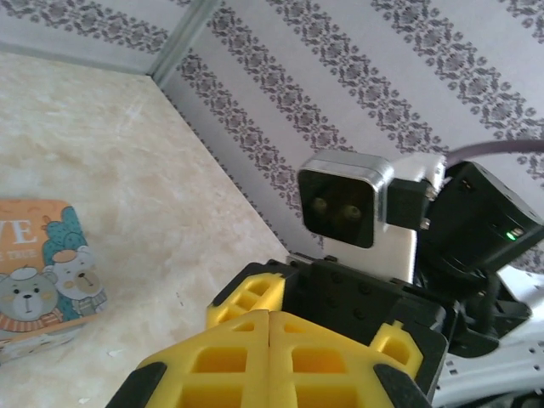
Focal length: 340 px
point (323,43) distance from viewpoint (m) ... 0.682
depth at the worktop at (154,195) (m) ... 0.554
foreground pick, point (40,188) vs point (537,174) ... point (40,188)
